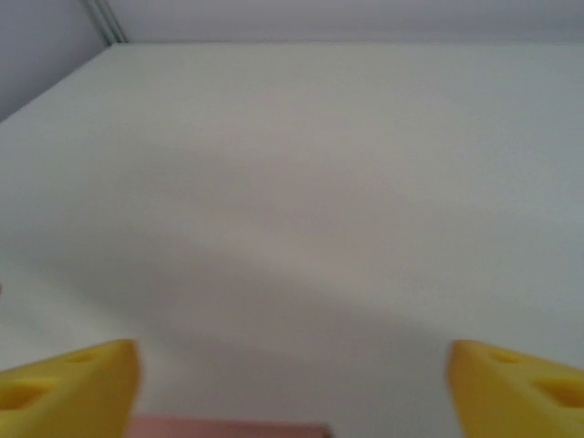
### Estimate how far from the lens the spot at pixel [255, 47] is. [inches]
That's 21.3 in.

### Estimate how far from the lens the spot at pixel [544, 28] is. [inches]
That's 16.3 in.

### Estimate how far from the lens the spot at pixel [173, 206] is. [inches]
That's 13.3 in.

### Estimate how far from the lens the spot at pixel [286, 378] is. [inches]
That's 8.5 in.

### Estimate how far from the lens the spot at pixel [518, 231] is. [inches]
That's 9.9 in.

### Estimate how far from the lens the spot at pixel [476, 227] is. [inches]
That's 10.2 in.

